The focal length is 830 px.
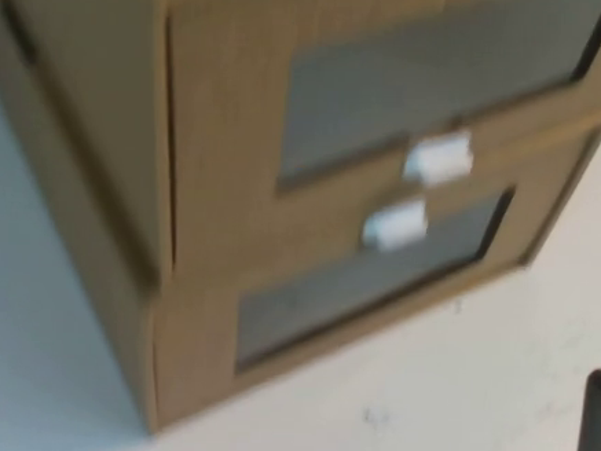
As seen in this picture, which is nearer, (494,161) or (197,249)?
(197,249)

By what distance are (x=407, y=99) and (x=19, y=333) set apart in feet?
0.936

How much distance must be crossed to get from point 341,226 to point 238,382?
131 mm

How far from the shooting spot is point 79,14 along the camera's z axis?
1.108ft

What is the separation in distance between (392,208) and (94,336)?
210mm

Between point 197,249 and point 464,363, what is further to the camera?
point 464,363

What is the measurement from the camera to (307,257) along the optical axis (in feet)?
1.339

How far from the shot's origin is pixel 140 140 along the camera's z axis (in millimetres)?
317

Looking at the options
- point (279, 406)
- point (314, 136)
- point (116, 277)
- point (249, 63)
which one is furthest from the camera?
point (279, 406)

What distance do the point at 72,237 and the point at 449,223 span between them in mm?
221

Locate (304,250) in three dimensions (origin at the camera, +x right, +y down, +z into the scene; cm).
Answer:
(0.2, 1.2, 40.1)

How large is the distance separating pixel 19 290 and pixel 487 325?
29.6cm

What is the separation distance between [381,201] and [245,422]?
6.56 inches

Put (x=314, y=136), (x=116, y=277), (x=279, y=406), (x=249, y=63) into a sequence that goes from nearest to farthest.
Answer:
(x=249, y=63) → (x=314, y=136) → (x=116, y=277) → (x=279, y=406)

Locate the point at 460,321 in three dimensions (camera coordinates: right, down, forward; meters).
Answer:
(0.104, 0.063, 0.540)

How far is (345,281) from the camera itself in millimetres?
457

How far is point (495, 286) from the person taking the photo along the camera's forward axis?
0.560 metres

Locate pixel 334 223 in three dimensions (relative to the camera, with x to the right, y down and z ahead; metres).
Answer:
(0.016, -0.001, 0.396)

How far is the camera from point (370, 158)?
374mm

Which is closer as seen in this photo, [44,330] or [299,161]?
[299,161]

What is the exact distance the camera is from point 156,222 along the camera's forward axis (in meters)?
0.337

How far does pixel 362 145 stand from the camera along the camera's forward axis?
368 millimetres

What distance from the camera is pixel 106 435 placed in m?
0.474
